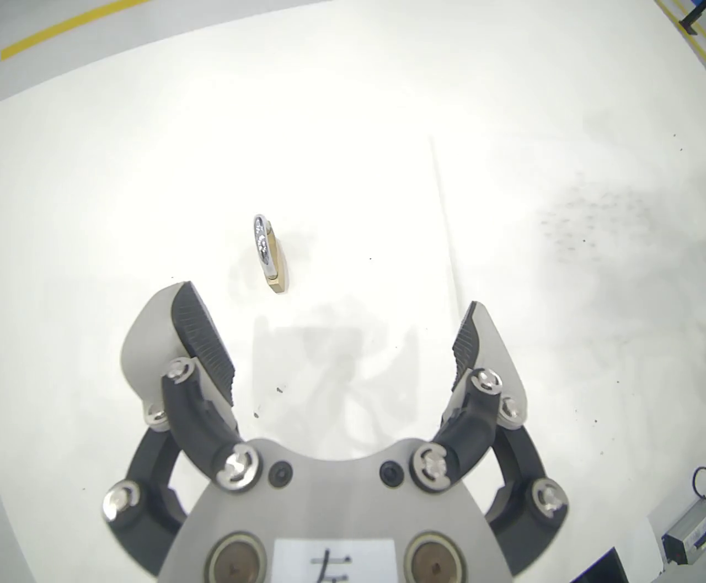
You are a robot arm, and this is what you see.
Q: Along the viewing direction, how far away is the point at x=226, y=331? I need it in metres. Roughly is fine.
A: Around 0.20 m.
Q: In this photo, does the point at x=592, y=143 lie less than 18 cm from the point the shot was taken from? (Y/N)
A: N.
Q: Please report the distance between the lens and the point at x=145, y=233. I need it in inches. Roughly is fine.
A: Around 8 in.
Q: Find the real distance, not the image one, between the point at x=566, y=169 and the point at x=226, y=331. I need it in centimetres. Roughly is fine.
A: Around 34 cm.
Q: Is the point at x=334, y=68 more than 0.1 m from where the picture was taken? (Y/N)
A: Y.
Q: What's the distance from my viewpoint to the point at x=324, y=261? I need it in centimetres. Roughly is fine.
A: Around 21 cm.
